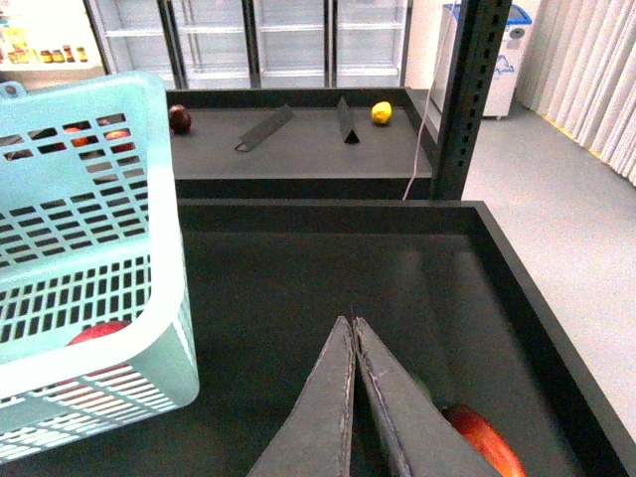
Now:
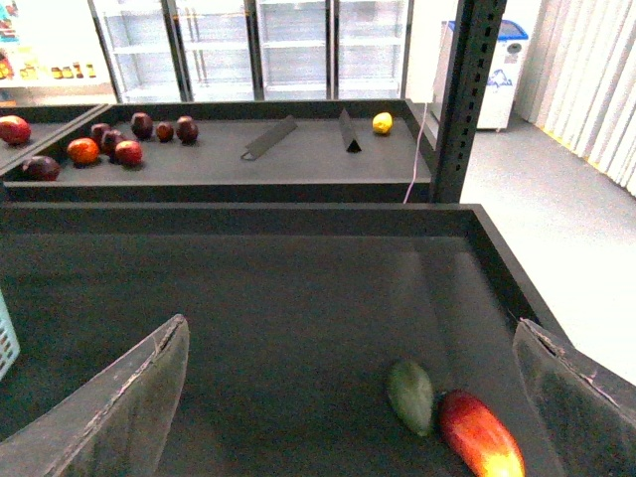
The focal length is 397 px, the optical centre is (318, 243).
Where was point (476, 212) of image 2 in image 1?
[478, 209]
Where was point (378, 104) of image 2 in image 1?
[377, 93]
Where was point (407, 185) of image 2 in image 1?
[408, 180]
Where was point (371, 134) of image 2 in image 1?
[369, 124]
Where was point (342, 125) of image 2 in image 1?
[340, 114]
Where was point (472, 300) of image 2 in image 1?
[474, 303]
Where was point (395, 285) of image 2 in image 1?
[394, 287]
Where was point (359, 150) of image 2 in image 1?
[357, 141]
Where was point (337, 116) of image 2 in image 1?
[335, 105]
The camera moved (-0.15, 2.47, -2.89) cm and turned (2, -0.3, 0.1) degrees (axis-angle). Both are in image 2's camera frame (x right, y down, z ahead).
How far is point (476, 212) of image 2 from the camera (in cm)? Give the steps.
Match in image 1: (478, 209)
Lens distortion: small
Without the rotation = (478, 209) rotated by (-2, 0.3, -0.1) degrees = (480, 223)
Disparity in y = 223 − 212 = 11 px
Pixels from centre = 223 − 243 = -20 px
Depth = (focal length × move down − pixels from centre × move ahead) / disparity = (397 × 2.47 − (-20) × (-2.89)) / 11 = (980.59 − 57.8) / 11 = 922.79 / 11 = 83.9 cm
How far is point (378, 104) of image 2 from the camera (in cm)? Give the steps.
Match in image 1: (377, 93)
Lens distortion: small
Without the rotation = (377, 93) rotated by (-2, 0.3, -0.1) degrees = (378, 108)
Disparity in y = 108 − 104 = 4 px, too small to triangulate
Depth by eye ≈ 151.4 cm
